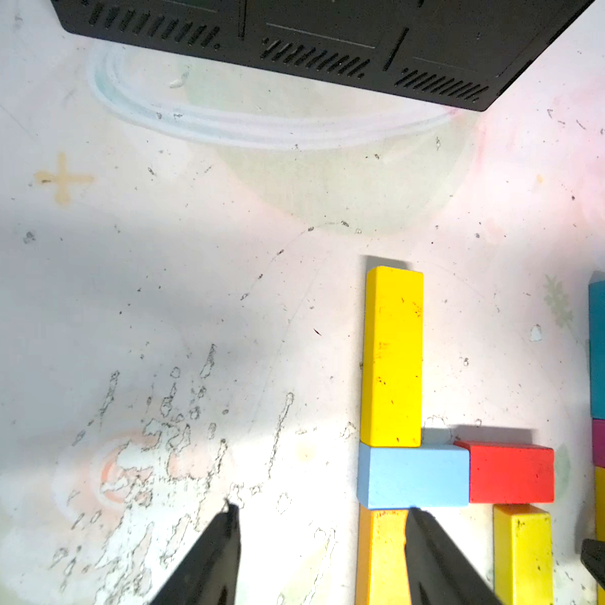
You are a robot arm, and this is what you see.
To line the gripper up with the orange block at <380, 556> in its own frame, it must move 9 centimetres down.
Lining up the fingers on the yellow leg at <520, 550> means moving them 11 centimetres to the right and 11 centimetres down.
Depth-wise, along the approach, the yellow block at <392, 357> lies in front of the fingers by 9 centimetres.
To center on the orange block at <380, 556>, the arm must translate right.
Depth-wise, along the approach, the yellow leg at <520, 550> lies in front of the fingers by 5 centimetres.
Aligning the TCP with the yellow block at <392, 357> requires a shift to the right.
